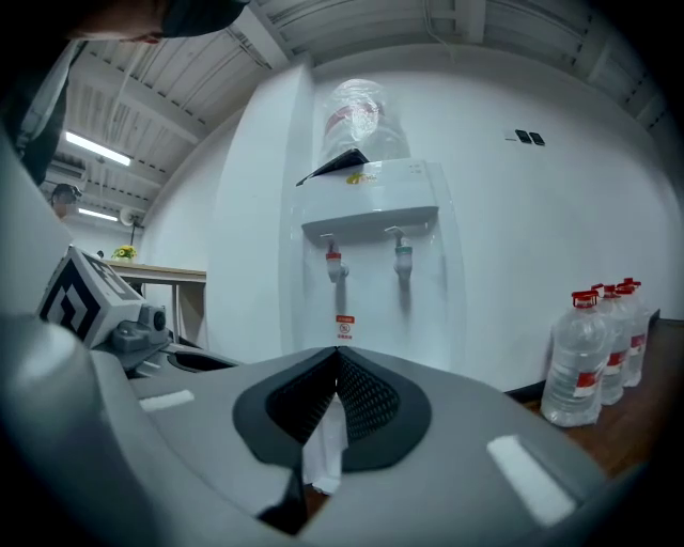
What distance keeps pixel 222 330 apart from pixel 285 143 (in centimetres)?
89.9

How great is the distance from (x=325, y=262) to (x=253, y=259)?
16.21 inches

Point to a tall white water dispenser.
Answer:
[370, 245]

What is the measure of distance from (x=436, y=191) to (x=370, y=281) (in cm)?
18.8

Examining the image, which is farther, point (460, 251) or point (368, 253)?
point (368, 253)

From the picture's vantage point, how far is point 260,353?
1.694ft

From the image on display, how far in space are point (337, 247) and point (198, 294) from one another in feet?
5.127

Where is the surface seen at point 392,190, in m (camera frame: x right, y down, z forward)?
(0.084, -0.131, 0.244)

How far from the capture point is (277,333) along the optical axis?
1.642ft

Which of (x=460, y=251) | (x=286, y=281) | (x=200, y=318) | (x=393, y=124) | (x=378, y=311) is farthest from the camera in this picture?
(x=200, y=318)

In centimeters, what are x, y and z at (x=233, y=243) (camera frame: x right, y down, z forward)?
(-47.3, -11.9, 62.6)

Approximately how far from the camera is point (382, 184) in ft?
0.819

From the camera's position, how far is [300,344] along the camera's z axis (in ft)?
0.881

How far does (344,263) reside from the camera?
0.289 m

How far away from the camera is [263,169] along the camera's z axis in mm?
625

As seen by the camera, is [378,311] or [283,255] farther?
[283,255]

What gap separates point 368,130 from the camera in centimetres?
31.1

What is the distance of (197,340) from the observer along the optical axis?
3.671 ft
